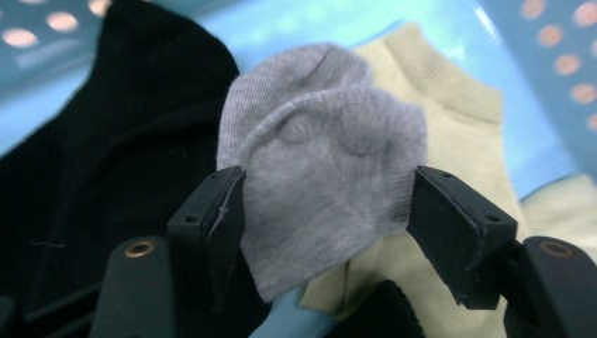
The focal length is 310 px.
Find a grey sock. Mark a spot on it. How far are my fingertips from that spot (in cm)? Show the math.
Where the fingertips would meet: pixel (324, 189), depth ≈ 11.4 cm
Grey sock: pixel (332, 152), depth ≈ 9.0 cm
Ahead = object depth − fingertip depth = 9.0 − 11.4 = -2.4 cm
Right of the fingertips ≈ 0.1 cm
Down from the fingertips ≈ -1.2 cm
Straight-line distance = √(ahead² + right² + down²) = √((-2.4)² + 0.1² + (-1.2)²) = 2.7 cm
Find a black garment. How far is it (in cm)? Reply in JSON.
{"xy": [385, 318], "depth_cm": 11.5}
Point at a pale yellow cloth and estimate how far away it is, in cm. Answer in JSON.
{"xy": [561, 207], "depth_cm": 13.8}
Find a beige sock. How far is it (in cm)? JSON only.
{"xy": [416, 73], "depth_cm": 14.1}
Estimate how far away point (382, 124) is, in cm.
8.6
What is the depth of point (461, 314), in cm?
12.4
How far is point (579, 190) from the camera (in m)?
0.141
